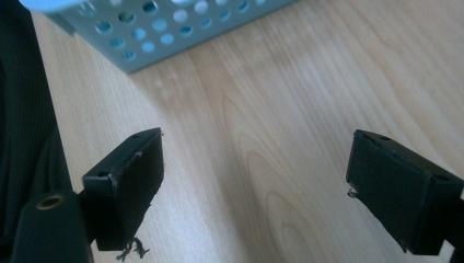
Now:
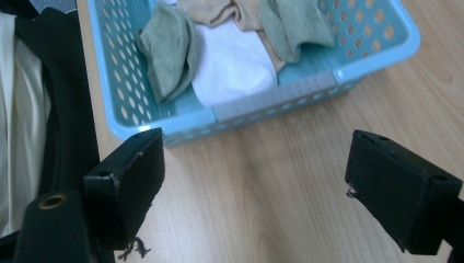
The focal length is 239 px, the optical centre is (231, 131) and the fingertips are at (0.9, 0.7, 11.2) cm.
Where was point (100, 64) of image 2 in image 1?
out of view
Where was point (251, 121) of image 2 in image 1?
[222, 26]
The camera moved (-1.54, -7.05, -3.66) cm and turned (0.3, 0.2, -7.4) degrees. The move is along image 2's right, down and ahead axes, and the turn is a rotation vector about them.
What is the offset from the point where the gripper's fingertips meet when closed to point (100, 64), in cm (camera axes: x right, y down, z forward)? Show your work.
In image 1: out of view, so can't triangulate
Depth: about 16.1 cm
Right of the camera = (x - centre x) * depth / focal length = (100 - 231) * 16.1 / 239 = -8.8 cm
Down from the camera = (y - centre y) * depth / focal length = (64 - 131) * 16.1 / 239 = -4.5 cm
From the fingertips = (right, down, depth) - fingertips = (-8.8, -4.5, 16.1) - (0.9, 0.7, 11.2) = (-9.7, -5.2, 4.9) cm
Between the fingers? no
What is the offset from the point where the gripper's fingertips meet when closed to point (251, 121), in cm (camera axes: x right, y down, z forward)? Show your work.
In image 1: (222, 26)
Lens distortion: small
Corrected for the turn = (222, 26) rotated by (-0.3, -0.2, 7.4) degrees = (235, 27)
Parallax in y = 27 - 121 = -94 px
Pixels from centre = 27 - 131 = -104 px
Depth = (focal length * move down - pixels from centre * move ahead) / parallax = (239 * (-7.05) - (-104) * (-3.66)) / (-94) = (-1684.95 - 380.64) / (-94) = -2065.59 / (-94) = 22.0 cm
Right of the camera = (x - centre x) * depth / focal length = (251 - 231) * 22.0 / 239 = 1.8 cm
Down from the camera = (y - centre y) * depth / focal length = (121 - 131) * 22.0 / 239 = -0.9 cm
From the fingertips = (right, down, depth) - fingertips = (1.8, -0.9, 22.0) - (0.9, 0.7, 11.2) = (0.9, -1.6, 10.8) cm
Between the fingers? no
